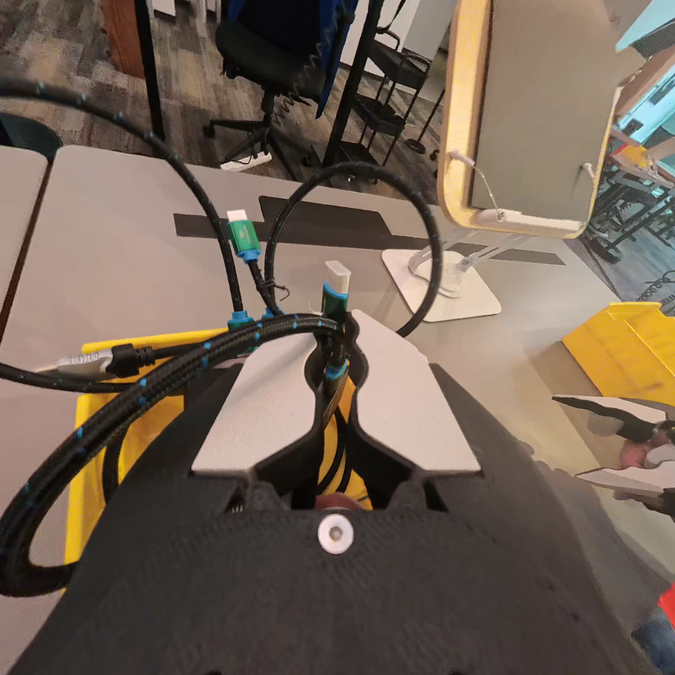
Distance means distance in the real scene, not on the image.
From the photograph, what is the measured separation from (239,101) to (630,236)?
5206 mm

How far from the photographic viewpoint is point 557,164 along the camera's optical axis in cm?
38.9

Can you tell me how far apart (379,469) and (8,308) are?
0.412 metres

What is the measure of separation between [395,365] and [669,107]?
7.330 meters

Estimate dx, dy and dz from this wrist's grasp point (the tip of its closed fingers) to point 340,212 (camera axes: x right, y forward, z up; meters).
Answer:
(0.006, 0.414, 0.234)

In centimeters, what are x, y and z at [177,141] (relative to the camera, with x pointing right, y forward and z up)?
(-93.4, 165.5, 114.3)

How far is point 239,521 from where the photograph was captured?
5.1 cm

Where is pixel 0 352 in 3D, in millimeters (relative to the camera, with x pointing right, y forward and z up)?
(-299, 251, -13)

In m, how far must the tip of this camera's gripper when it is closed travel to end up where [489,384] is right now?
0.381

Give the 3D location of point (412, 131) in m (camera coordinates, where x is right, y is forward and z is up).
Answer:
(0.884, 3.319, 2.417)

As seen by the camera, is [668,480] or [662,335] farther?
[662,335]

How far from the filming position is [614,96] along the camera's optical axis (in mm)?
418

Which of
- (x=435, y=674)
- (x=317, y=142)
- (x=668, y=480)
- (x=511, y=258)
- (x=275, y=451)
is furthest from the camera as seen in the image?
(x=317, y=142)

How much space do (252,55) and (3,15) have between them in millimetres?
1899

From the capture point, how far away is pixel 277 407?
0.078 m

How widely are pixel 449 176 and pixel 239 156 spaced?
1.836m

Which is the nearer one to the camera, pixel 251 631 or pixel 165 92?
pixel 251 631

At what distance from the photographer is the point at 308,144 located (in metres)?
2.216

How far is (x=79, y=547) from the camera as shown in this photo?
0.136 meters

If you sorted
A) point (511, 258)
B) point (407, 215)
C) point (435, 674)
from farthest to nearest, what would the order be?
1. point (511, 258)
2. point (407, 215)
3. point (435, 674)

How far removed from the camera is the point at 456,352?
44.8cm

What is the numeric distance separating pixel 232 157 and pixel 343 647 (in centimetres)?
198.1

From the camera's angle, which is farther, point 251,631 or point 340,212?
point 340,212

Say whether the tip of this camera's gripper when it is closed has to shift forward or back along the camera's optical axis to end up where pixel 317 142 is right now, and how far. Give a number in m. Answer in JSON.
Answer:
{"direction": "forward", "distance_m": 2.154}

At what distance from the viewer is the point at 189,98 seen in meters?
1.978

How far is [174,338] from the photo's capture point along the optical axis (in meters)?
0.204

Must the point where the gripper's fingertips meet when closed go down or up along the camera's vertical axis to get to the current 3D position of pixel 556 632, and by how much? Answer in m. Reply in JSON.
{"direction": "down", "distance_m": 0.051}
